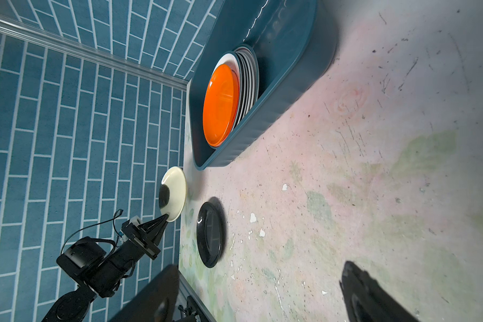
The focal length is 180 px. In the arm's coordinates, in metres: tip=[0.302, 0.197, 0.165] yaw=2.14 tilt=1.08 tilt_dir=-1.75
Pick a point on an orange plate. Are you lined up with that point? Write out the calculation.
Orange plate: pixel (219, 106)
Where the gripper would land if lowered straight down: (376, 238)
Offset right in the picture ≈ -0.256 m
Offset up in the picture ≈ 0.227 m
Picture right, in the arm's axes = (cos(yaw), sin(yaw)) = (cos(2.14), sin(2.14)) = (-0.539, 0.842)
Picture up, in the arm's axes = (-sin(yaw), cos(yaw)) = (-0.842, -0.539)
Move = offset right × picture right + offset up × picture up = -0.256 × (-0.539, 0.842) + 0.227 × (-0.842, -0.539) = (-0.053, -0.338) m
New position = tip + move = (0.302, 0.197) + (-0.053, -0.338) = (0.249, -0.141) m
Distance to move = √((-0.053)² + (-0.338)²) = 0.342 m
Lined up (within 0.02 m)? 0.342 ≥ 0.02, so no
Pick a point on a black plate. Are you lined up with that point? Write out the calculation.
Black plate: pixel (211, 234)
Where the gripper would land if lowered straight down: (376, 238)
Offset right in the picture ≈ -0.379 m
Offset up in the picture ≈ -0.039 m, after correcting for the viewing angle (in raw pixels, the point is above the landing spot)
Picture right, in the arm's axes = (cos(yaw), sin(yaw)) = (cos(2.14), sin(2.14)) = (-0.539, 0.842)
Picture up, in the arm's axes = (-sin(yaw), cos(yaw)) = (-0.842, -0.539)
Move = offset right × picture right + offset up × picture up = -0.379 × (-0.539, 0.842) + (-0.039) × (-0.842, -0.539) = (0.237, -0.298) m
New position = tip + move = (0.302, 0.197) + (0.237, -0.298) = (0.539, -0.101) m
Distance to move = √(0.237² + (-0.298)²) = 0.381 m
Lined up (within 0.02 m)? 0.381 ≥ 0.02, so no
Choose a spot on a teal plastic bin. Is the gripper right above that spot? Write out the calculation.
Teal plastic bin: pixel (273, 27)
Where the gripper would land if lowered straight down: (376, 238)
Offset right in the picture ≈ -0.126 m
Offset up in the picture ≈ 0.332 m
Picture right, in the arm's axes = (cos(yaw), sin(yaw)) = (cos(2.14), sin(2.14)) = (-0.539, 0.842)
Picture up, in the arm's axes = (-sin(yaw), cos(yaw)) = (-0.842, -0.539)
Move = offset right × picture right + offset up × picture up = -0.126 × (-0.539, 0.842) + 0.332 × (-0.842, -0.539) = (-0.212, -0.285) m
New position = tip + move = (0.302, 0.197) + (-0.212, -0.285) = (0.090, -0.088) m
Distance to move = √((-0.212)² + (-0.285)²) = 0.355 m
Lined up (within 0.02 m)? 0.355 ≥ 0.02, so no
